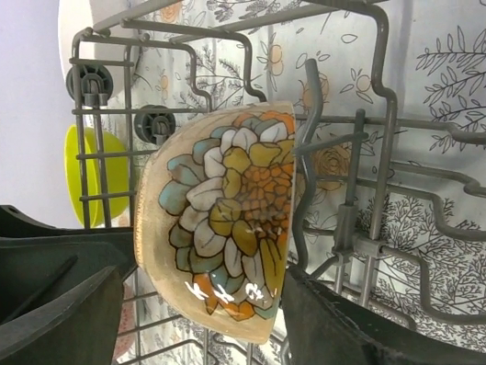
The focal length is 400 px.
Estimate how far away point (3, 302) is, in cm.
19.3
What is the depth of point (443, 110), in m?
0.157
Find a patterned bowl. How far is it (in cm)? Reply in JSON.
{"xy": [217, 188], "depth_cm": 14.4}
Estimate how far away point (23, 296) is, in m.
0.194
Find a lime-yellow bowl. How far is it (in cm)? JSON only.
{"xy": [117, 170], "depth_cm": 39.8}
